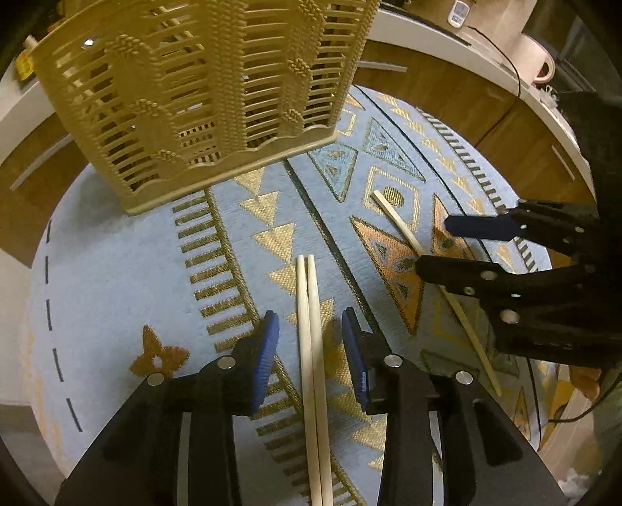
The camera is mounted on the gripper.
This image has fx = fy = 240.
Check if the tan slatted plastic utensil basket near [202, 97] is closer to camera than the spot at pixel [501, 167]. yes
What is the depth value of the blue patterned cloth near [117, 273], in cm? 12.3 centimetres
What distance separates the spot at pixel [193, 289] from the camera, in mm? 129 millimetres
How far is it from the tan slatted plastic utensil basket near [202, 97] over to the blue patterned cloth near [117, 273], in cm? 12.3 centimetres
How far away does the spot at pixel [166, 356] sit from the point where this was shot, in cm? 11.2 centimetres
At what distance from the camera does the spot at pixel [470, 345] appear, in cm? 14.1 centimetres
